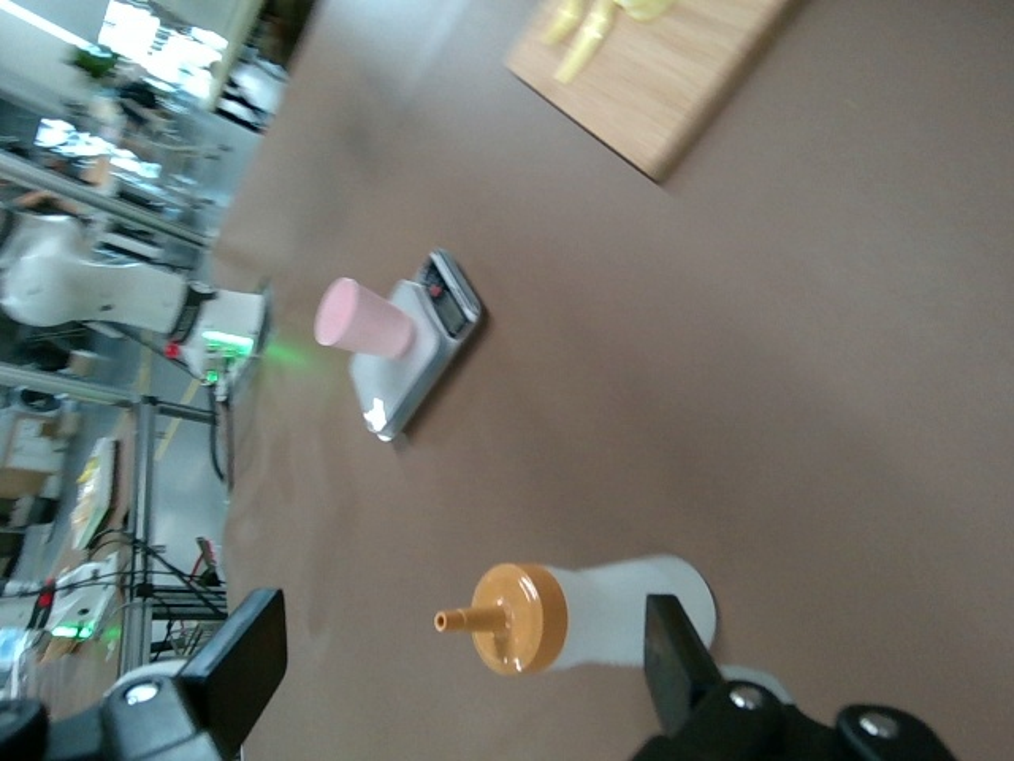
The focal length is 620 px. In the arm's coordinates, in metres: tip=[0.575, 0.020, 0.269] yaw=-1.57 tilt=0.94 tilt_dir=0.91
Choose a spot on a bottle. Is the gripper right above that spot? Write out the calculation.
Bottle: pixel (587, 617)
Where the gripper would land: (847, 615)
Gap right in the picture ≈ -0.081 m
Gap up in the picture ≈ 0.001 m
Picture right, in the arm's axes = (cos(yaw), sin(yaw)) = (cos(-1.57), sin(-1.57)) = (0.001, -1.000)
Picture up, in the arm's axes = (-sin(yaw), cos(yaw)) = (1.000, 0.001)
Move = gap right × picture right + gap up × picture up = -0.081 × (0.001, -1.000) + 0.001 × (1.000, 0.001) = (0.001, 0.081) m
Goal = tip + move = (0.575, 0.020) + (0.001, 0.081) = (0.576, 0.101) m
Length of the move = √(0.001² + 0.081²) = 0.081 m
Lined up (within 0.02 m)? 0.081 ≥ 0.02, so no
